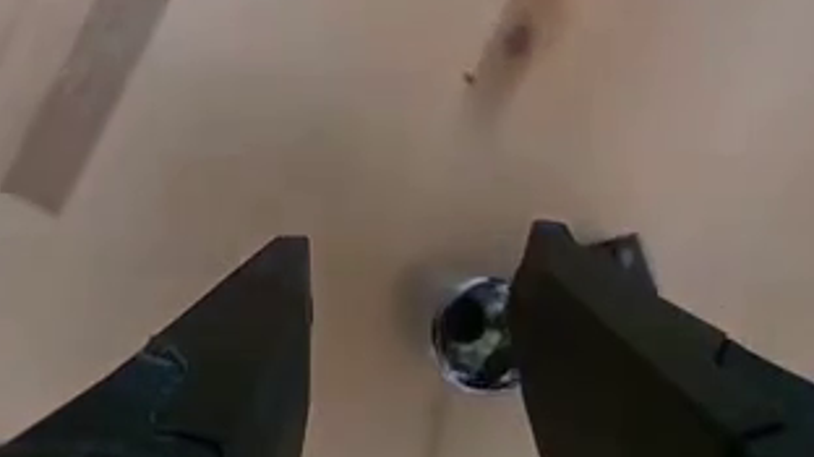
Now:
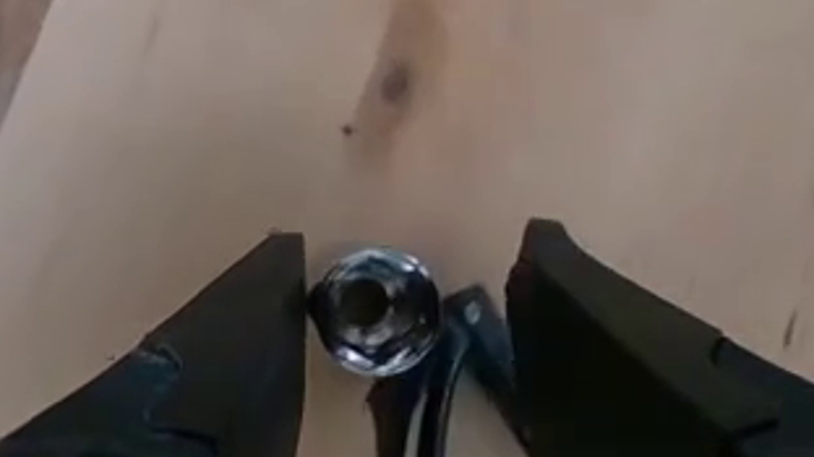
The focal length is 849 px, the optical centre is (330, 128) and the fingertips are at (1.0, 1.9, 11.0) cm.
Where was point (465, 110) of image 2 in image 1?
[578, 75]
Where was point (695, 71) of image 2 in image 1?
[790, 61]
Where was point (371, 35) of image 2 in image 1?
out of view
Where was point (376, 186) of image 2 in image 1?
[489, 136]
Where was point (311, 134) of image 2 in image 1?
[435, 80]
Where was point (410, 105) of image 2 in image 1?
[528, 63]
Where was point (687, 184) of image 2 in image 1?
[770, 167]
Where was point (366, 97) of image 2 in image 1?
[489, 50]
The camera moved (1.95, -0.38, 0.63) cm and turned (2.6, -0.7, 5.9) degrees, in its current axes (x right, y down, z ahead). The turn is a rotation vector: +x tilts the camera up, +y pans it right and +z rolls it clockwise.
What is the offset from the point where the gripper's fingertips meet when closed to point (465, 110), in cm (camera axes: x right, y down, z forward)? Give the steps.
Same point in image 1: (578, 75)
Lens distortion: small
Corrected for the turn = (578, 75) rotated by (-2.6, 0.7, -5.9) degrees = (584, 88)
Disparity in x = 584 - 465 = 119 px
Pixels from centre = 584 - 330 = 254 px
Depth = (focal length × move right - pixels from centre × move ahead) / disparity = (849 × 1.95 - 254 × 0.63) / 119 = (1655.55 - 160.02) / 119 = 1495.53 / 119 = 12.6 cm
Right of the camera = (x - centre x) × depth / focal length = (465 - 330) × 12.6 / 849 = 2.0 cm
Down from the camera = (y - centre y) × depth / focal length = (110 - 128) × 12.6 / 849 = -0.3 cm
Offset = (right, down, depth) - fingertips = (2.0, -0.3, 12.6) - (1.0, 1.9, 11.0) = (1.0, -2.2, 1.6) cm
Between the fingers? no
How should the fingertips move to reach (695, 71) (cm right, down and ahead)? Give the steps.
Same point in image 1: (790, 61)
Lens distortion: small
Corrected for the turn = (790, 61) rotated by (-2.6, 0.7, -5.9) degrees = (794, 52)
Disparity in x = 794 - 695 = 99 px
Pixels from centre = 794 - 330 = 464 px
Depth = (focal length × move right - pixels from centre × move ahead) / disparity = (849 × 1.95 - 464 × 0.63) / 99 = (1655.55 - 292.32) / 99 = 1363.23 / 99 = 13.8 cm
Right of the camera = (x - centre x) × depth / focal length = (695 - 330) × 13.8 / 849 = 5.9 cm
Down from the camera = (y - centre y) × depth / focal length = (71 - 128) × 13.8 / 849 = -0.9 cm
Offset = (right, down, depth) - fingertips = (5.9, -0.9, 13.8) - (1.0, 1.9, 11.0) = (4.9, -2.8, 2.8) cm
Between the fingers? no
